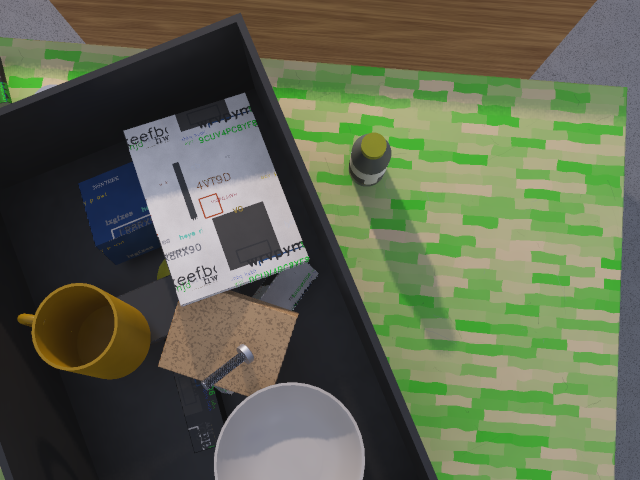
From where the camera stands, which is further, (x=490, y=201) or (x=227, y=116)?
(x=490, y=201)

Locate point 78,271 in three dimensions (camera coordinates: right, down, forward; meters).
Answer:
(-0.325, 0.042, 0.944)

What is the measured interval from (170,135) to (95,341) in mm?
253

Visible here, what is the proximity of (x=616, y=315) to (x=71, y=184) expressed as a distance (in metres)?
0.757

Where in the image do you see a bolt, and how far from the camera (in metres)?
(229, 366), 0.768 metres

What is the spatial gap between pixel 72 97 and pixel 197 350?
1.028 feet

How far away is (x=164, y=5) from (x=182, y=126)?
0.582 metres

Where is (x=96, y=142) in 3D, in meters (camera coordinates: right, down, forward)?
(-0.296, -0.129, 0.930)

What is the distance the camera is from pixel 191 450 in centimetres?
91.7

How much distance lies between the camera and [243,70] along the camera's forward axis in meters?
0.896

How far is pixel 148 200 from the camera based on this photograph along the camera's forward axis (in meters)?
0.802

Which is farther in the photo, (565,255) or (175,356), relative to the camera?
(565,255)

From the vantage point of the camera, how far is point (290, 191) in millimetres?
957

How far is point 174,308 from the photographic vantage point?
0.816 m

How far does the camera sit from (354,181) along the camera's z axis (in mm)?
959

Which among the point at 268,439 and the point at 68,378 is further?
the point at 68,378

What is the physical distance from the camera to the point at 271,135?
966mm

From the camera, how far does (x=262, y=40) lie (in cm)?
143.7

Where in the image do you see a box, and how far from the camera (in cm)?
[220, 335], 79.4 cm
